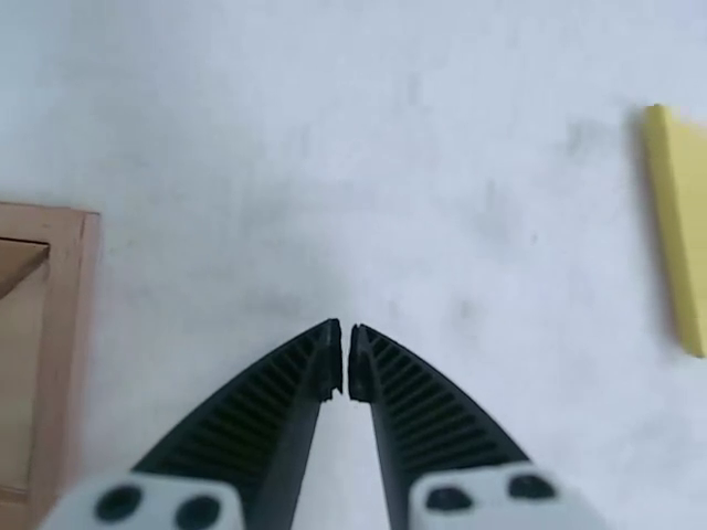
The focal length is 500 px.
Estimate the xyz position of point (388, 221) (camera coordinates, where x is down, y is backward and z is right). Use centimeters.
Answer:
(-1.1, -14.6, 1.2)

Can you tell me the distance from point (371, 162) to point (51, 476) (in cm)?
13.3

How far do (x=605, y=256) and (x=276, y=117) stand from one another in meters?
0.10

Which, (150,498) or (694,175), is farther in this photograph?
(694,175)

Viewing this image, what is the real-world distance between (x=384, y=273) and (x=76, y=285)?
0.09 meters

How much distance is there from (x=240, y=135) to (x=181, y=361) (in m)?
0.07

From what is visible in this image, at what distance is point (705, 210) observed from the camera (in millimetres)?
139

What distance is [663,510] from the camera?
14.7cm

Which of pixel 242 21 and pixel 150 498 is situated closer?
pixel 150 498

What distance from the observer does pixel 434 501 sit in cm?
7.5

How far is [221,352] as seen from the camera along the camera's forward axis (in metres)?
0.15

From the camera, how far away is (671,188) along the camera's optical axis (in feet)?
0.45

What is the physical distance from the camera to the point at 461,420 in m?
0.09

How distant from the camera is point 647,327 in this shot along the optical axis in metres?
0.14

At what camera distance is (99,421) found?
5.98 inches

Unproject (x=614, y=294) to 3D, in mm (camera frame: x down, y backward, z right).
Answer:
(10, -143, 76)

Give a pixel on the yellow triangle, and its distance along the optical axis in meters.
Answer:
(676,221), 0.139 meters

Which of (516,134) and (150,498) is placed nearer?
(150,498)
